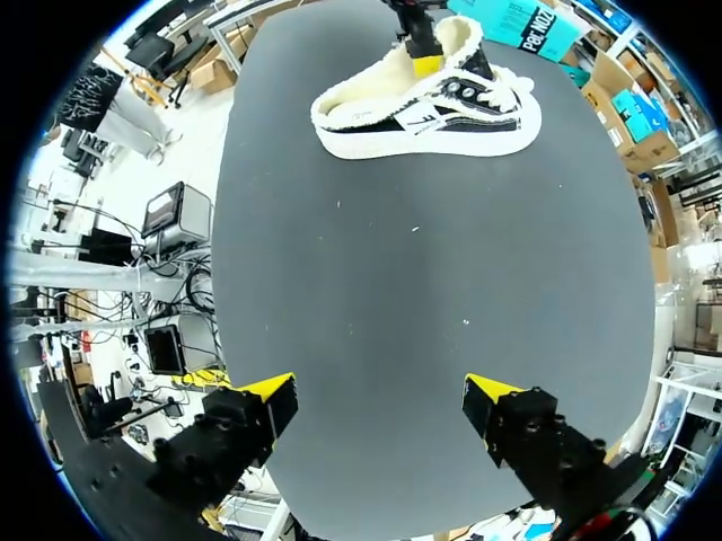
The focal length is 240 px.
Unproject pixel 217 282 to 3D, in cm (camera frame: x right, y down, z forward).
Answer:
(-16.9, -0.5, 21.0)

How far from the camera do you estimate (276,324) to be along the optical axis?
0.207m

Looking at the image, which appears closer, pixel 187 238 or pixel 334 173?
pixel 334 173

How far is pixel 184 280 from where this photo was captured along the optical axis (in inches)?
32.20

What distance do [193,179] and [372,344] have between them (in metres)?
1.615

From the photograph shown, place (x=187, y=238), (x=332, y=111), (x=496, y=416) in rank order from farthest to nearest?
(x=187, y=238) → (x=332, y=111) → (x=496, y=416)

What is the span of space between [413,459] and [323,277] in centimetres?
20.8

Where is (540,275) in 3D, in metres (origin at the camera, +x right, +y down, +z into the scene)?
(0.173, -0.012, 0.206)

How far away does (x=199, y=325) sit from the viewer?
76.6 centimetres

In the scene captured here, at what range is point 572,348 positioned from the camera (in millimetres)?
203

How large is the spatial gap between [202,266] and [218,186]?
852 millimetres

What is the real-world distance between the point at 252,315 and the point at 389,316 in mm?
133

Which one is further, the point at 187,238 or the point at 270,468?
the point at 187,238

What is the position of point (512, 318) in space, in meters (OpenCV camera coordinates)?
(0.134, 0.031, 0.205)

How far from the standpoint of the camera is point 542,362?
0.203 meters

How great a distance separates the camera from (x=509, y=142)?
0.619 feet

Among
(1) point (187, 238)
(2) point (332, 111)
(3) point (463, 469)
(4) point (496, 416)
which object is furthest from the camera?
(1) point (187, 238)

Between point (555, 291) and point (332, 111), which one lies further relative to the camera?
point (555, 291)

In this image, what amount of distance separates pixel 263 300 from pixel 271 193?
11.0 centimetres

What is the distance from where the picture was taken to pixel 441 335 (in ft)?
0.672

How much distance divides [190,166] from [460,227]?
175.2 cm

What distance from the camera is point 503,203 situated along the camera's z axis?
0.689ft

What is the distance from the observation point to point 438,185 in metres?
0.212
